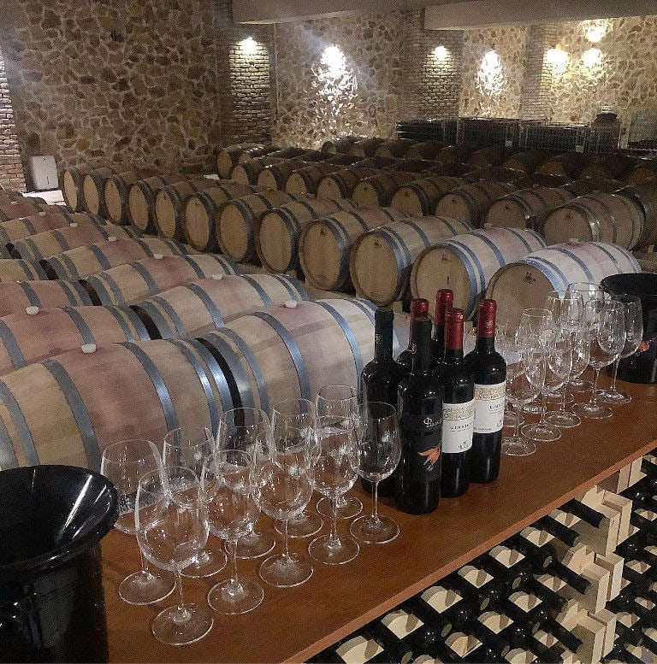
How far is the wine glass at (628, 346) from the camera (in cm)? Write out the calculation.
Edge pixels: (632, 296), (613, 404)
True size ≈ 34.0 cm
Apparent size = sqrt((632 - 613)^2 + (404 - 296)^2) = 110 px
Focal length ≈ 670 px
Distance from the camera = focal length * true size / apparent size = 670 * 34.0 / 110 = 207.1 cm
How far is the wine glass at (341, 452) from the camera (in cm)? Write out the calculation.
Edge pixels: (335, 385), (339, 519)
True size ≈ 30.2 cm
Apparent size = sqrt((339 - 335)^2 + (519 - 385)^2) = 134 px
Distance from the camera = focal length * true size / apparent size = 670 * 30.2 / 134 = 151.0 cm
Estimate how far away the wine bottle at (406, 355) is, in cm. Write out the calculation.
Edge pixels: (422, 298), (405, 371)
True size ≈ 16.9 cm
Apparent size = sqrt((422 - 405)^2 + (371 - 298)^2) = 75 px
Distance from the camera = focal length * true size / apparent size = 670 * 16.9 / 75 = 151.0 cm
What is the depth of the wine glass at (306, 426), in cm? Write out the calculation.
Edge pixels: (292, 399), (300, 539)
True size ≈ 30.5 cm
Apparent size = sqrt((300 - 292)^2 + (539 - 399)^2) = 140 px
Distance from the camera = focal length * true size / apparent size = 670 * 30.5 / 140 = 146.0 cm
